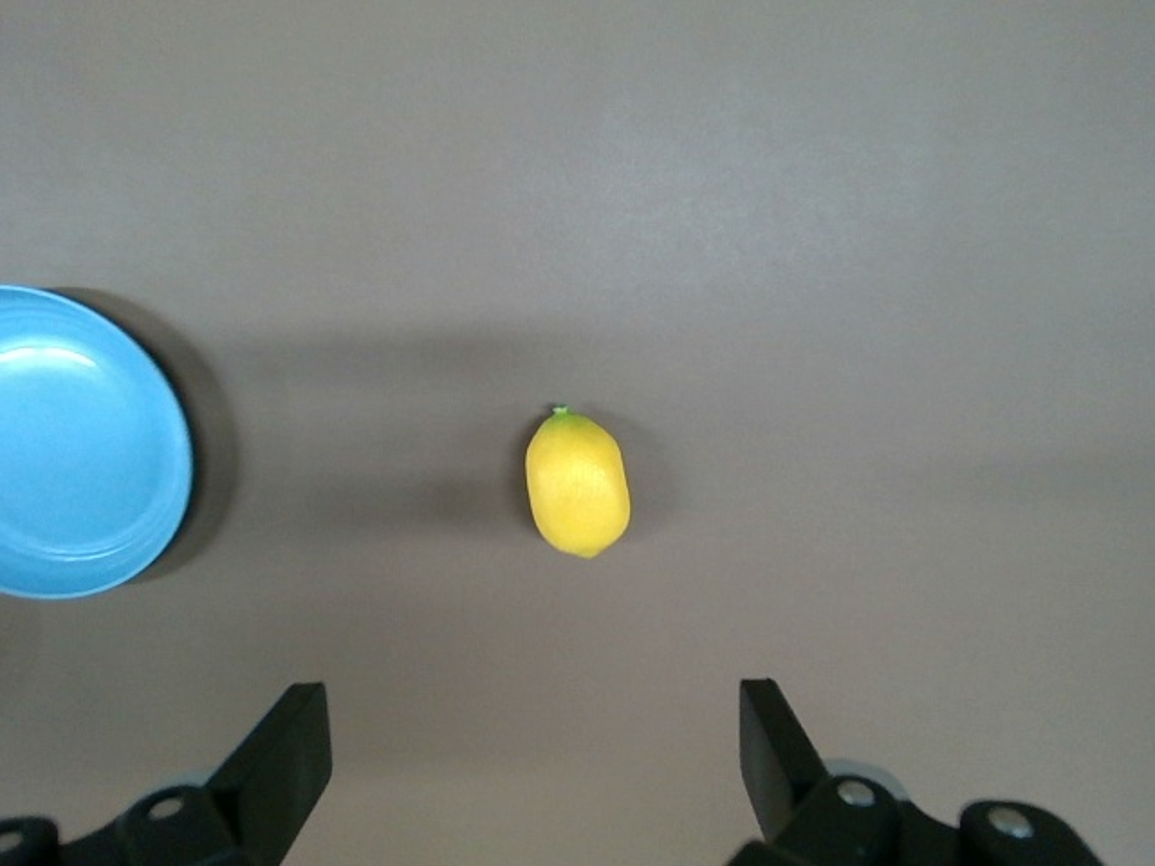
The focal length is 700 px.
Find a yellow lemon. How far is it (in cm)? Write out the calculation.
Pixel: (578, 486)
Endpoints: (564, 407), (589, 558)
Span in pixels = sqrt((589 - 564)**2 + (558 - 407)**2) = 153 px
Physical span ~ 9.3 cm
Distance = focal length * physical span / span in pixels = 700 * 9.3 / 153 = 42.5 cm
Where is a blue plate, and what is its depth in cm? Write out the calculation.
Pixel: (82, 442)
Endpoints: (97, 313), (97, 592)
Span in pixels = 592 - 313 = 279 px
Physical span ~ 17.9 cm
Distance = focal length * physical span / span in pixels = 700 * 17.9 / 279 = 44.9 cm
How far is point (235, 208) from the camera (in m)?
0.418
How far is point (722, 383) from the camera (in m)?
0.441
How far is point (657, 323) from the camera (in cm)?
43.3
